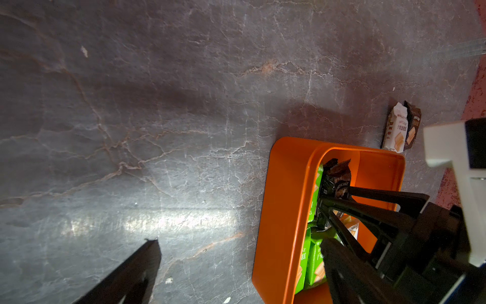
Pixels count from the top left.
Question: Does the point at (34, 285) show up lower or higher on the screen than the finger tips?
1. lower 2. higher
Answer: 1

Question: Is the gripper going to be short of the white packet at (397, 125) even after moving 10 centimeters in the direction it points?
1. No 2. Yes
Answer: 2

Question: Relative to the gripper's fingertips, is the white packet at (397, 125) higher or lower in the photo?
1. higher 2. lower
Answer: 1

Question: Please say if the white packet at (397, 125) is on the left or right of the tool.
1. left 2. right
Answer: 2

